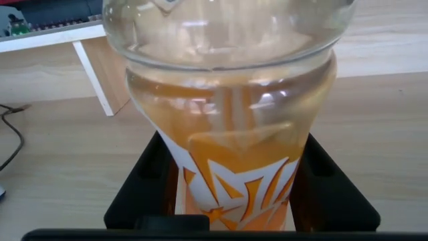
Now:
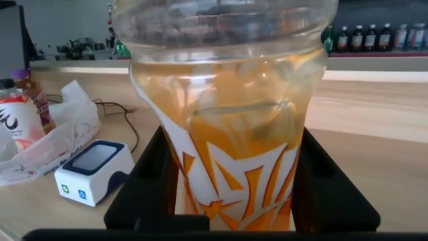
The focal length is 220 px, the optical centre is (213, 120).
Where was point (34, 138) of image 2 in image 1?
out of view
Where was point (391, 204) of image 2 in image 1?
[345, 154]
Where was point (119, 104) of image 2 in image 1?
[4, 103]
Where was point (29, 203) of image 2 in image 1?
out of view
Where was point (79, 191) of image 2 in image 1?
out of view
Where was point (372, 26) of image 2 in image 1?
out of view
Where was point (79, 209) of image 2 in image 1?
out of view
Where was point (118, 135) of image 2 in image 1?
out of view
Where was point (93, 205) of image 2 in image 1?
out of view
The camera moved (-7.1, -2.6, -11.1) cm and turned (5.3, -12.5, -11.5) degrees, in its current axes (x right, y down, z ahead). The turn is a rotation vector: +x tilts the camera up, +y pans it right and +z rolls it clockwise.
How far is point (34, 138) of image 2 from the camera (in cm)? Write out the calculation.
Match in image 1: out of view, so can't triangulate
Depth ≈ 48.6 cm
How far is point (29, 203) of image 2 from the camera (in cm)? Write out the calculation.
Match in image 1: out of view, so can't triangulate
Depth ≈ 40.6 cm
